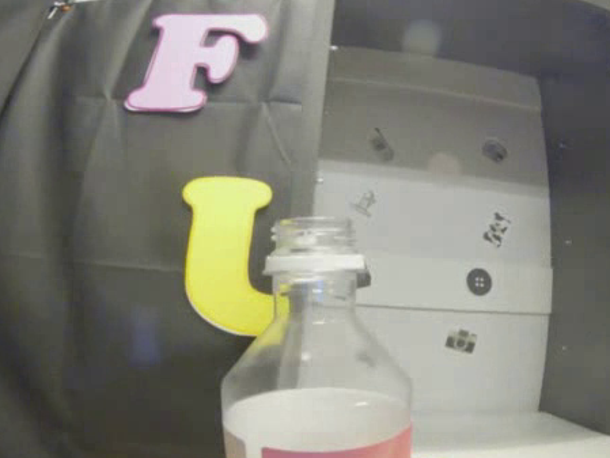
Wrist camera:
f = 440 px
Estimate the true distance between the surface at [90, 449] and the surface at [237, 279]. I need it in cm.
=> 49.0
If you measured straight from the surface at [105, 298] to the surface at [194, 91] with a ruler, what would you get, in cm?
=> 53.6
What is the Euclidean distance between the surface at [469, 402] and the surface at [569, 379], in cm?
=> 15.2
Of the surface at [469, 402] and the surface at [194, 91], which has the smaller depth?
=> surface at [469, 402]
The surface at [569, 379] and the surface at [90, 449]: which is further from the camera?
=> surface at [90, 449]
